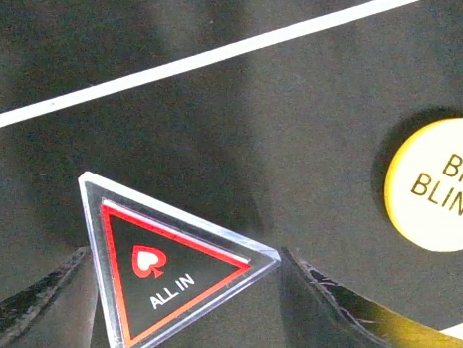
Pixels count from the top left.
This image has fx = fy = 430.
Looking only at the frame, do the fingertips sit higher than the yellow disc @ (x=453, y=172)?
No.
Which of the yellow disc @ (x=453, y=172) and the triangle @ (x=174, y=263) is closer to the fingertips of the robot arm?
The triangle.
